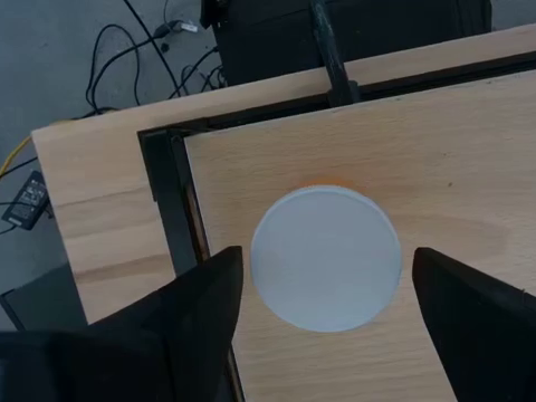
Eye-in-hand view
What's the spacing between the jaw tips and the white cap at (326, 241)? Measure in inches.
0.6
